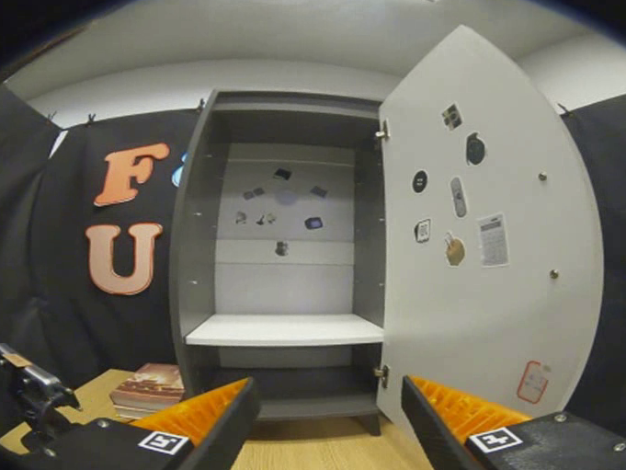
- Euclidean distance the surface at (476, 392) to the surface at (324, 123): 683 millimeters
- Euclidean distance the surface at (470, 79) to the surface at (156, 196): 1047 millimeters
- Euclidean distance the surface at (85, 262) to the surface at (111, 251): 147 millimeters
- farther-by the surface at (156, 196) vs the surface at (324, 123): 305 millimeters
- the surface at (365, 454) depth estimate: 440 millimeters
